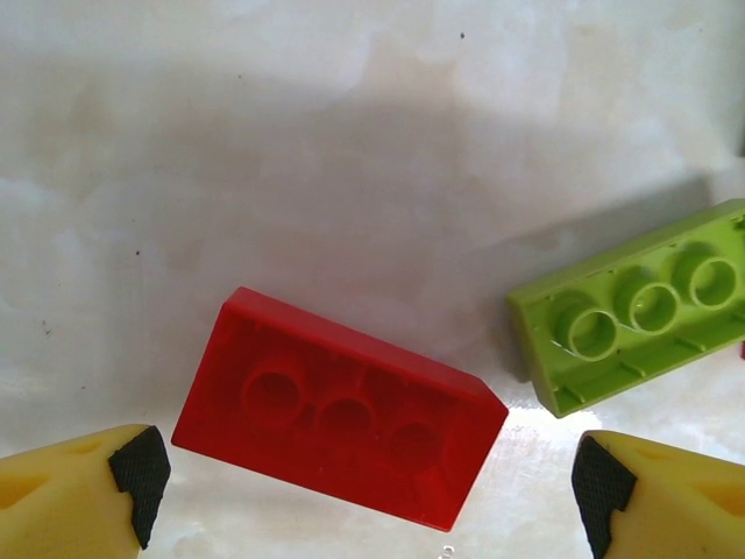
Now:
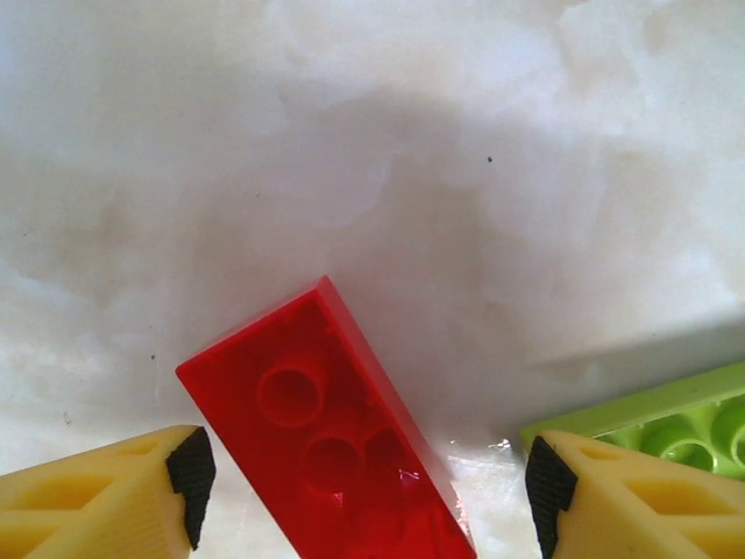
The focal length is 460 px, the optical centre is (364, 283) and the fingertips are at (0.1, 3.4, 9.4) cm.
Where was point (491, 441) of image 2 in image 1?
[478, 312]
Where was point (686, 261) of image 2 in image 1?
[640, 129]
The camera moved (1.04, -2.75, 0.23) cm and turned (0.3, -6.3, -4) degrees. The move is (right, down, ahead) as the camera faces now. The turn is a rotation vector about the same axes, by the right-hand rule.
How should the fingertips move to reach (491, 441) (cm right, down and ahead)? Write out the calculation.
In image 1: (478, 312)
Lens distortion: small
Corrected for the turn = (478, 312) rotated by (-0.3, 6.3, 4) degrees = (531, 325)
Shift in y = 325 - 441 = -116 px
Pixels from centre = 325 - 283 = 42 px
Depth = (focal length × move down - pixels from centre × move ahead) / shift = (460 × (-2.75) - 42 × 0.23) / (-116) = (-1265 - 9.66) / (-116) = -1274.66 / (-116) = 11.0 cm
Right of the camera = (x - centre x) × depth / focal length = (491 - 364) × 11.0 / 460 = 3.0 cm
Down from the camera = (y - centre y) × depth / focal length = (441 - 283) × 11.0 / 460 = 3.8 cm
Offset = (right, down, depth) - fingertips = (3.0, 3.8, 11.0) - (0.1, 3.4, 9.4) = (2.9, 0.4, 1.6) cm
Between the fingers? maybe
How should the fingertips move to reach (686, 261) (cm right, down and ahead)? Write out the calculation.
In image 1: (640, 129)
Lens distortion: small
Corrected for the turn = (640, 129) rotated by (-0.3, 6.3, 4) degrees = (725, 143)
Shift in y = 143 - 261 = -118 px
Pixels from centre = 143 - 283 = -140 px
Depth = (focal length × move down - pixels from centre × move ahead) / shift = (460 × (-2.75) - (-140) × 0.23) / (-118) = (-1265 - (-32.2)) / (-118) = -1232.8 / (-118) = 10.4 cm
Right of the camera = (x - centre x) × depth / focal length = (686 - 364) × 10.4 / 460 = 7.3 cm
Down from the camera = (y - centre y) × depth / focal length = (261 - 283) × 10.4 / 460 = -0.5 cm
Offset = (right, down, depth) - fingertips = (7.3, -0.5, 10.4) - (0.1, 3.4, 9.4) = (7.2, -3.9, 1.0) cm
Between the fingers? no
